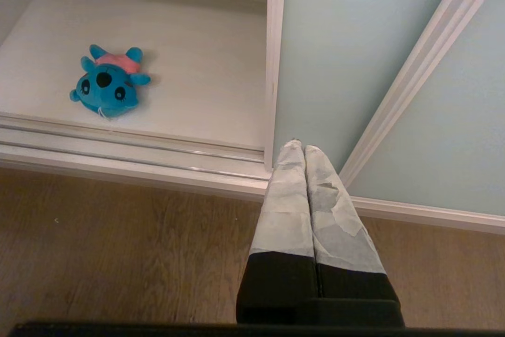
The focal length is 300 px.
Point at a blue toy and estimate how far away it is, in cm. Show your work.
Location: (104, 91)
Edges: (81, 61), (136, 90)
Size in the image = √((136 - 81)² + (90 - 61)²) = 62 px
Real size ≈ 14.0 cm
Distance = focal length × real size / size in the image = 300 × 14.0 / 62 = 67.7 cm
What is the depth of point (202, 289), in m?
0.63
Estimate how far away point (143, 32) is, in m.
0.79
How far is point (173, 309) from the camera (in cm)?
60.8
